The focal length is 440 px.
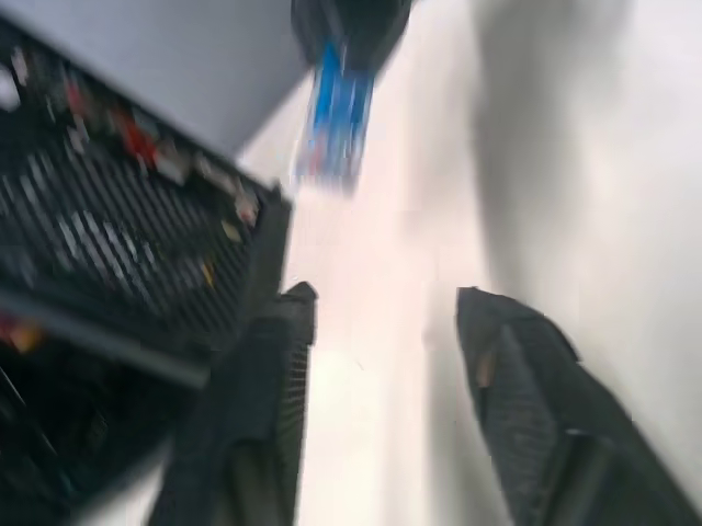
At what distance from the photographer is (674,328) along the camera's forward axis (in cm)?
9.3

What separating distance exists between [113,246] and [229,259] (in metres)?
0.069

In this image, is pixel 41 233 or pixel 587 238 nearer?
pixel 587 238

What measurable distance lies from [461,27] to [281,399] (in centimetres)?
25.7

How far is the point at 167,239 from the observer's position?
0.252 metres

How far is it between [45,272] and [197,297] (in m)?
0.075

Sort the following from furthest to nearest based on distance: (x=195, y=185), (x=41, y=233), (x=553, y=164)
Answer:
(x=195, y=185) > (x=41, y=233) > (x=553, y=164)

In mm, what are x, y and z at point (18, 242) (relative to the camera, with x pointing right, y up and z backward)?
(-152, 10, -195)

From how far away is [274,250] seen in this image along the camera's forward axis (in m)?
0.304

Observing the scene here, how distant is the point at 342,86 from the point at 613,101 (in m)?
0.101

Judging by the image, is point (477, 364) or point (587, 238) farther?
point (587, 238)

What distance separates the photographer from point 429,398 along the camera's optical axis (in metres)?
0.139

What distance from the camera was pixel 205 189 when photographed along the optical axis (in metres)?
0.294

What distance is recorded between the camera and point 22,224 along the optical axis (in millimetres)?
200

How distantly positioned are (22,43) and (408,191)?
24.4 centimetres

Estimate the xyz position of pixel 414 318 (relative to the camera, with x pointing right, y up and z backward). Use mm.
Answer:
(24, -20, -164)

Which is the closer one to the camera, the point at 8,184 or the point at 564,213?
the point at 564,213

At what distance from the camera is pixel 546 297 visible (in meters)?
0.124

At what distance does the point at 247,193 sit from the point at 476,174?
193mm

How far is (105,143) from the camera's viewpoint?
0.256 metres

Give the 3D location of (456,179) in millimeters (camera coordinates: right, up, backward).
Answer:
(45, 37, -185)

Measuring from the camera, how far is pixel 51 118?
237mm

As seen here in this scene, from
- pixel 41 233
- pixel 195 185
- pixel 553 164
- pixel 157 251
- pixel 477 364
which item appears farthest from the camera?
pixel 195 185
